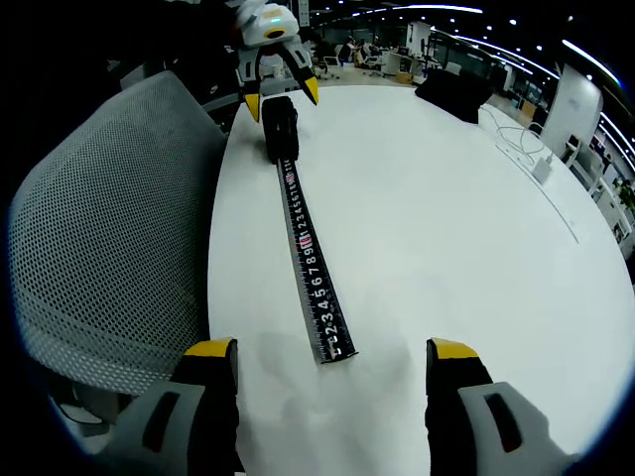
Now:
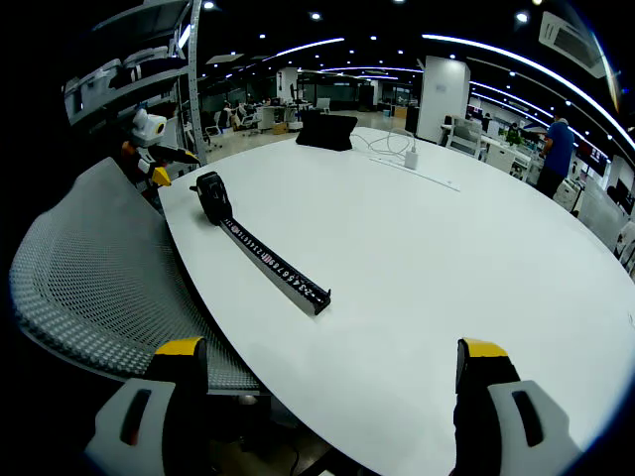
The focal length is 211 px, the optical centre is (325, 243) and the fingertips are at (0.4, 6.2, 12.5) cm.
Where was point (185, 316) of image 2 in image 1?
[175, 273]
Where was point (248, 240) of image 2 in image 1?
[297, 201]
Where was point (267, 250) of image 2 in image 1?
[313, 226]
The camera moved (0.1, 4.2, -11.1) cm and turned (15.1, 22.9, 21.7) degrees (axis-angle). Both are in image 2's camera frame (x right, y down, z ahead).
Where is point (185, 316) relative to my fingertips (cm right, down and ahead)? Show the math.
Match in image 1: (175, 273)
Lens distortion: significant, but it mostly cancels in the depth
With the camera's turn undone = (175, 273) rotated by (-15.1, -22.9, -21.7) degrees = (-3, 492)
Shift in x = -3 - 185 = -188 px
Pixels from centre = -3 - 325 = -328 px
Depth = (focal length × move right - pixels from centre × move ahead) / shift = (211 × 0.1 - (-328) × (-11.1)) / (-188) = (21.1 - 3640.8) / (-188) = -3619.7 / (-188) = 19.3 cm
Right of the camera ≈ -16.2 cm
Down from the camera ≈ 8.4 cm
From the fingertips = (right, down, depth) - fingertips = (-16.2, 8.4, 19.3) - (0.4, 6.2, 12.5) = (-16.6, 2.2, 6.8) cm
Between the fingers? no
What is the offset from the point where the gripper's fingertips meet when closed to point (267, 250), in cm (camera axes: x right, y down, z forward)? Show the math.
Match in image 1: (313, 226)
Lens distortion: small
With the camera's turn undone = (313, 226) rotated by (-15.1, -22.9, -21.7) degrees = (227, 307)
Shift in y = 307 - 250 = 57 px
Pixels from centre = 307 - 243 = 64 px
Depth = (focal length × move down - pixels from centre × move ahead) / shift = (211 × 4.2 - 64 × (-11.1)) / 57 = (886.2 - (-710.4)) / 57 = 1596.6 / 57 = 28.0 cm
Right of the camera ≈ -8.0 cm
Down from the camera ≈ 0.9 cm
From the fingertips = (right, down, depth) - fingertips = (-8.0, 0.9, 28.0) - (0.4, 6.2, 12.5) = (-8.4, -5.3, 15.5) cm
Between the fingers? no
